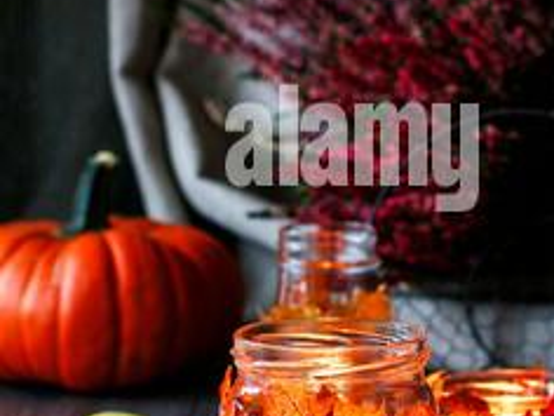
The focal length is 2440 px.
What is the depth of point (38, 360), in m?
1.476
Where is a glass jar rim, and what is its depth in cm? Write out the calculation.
Location: (329, 346)
Opposite edges: (233, 349), (428, 346)
Span in pixels = √((428 − 233)² + (349 − 346)²) = 195 px
True span ≈ 7.9 cm
Distance from the camera = focal length × true span ÷ span in pixels = 2440 × 7.9 ÷ 195 = 98.9 cm
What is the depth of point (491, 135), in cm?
141.8
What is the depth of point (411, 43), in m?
1.454
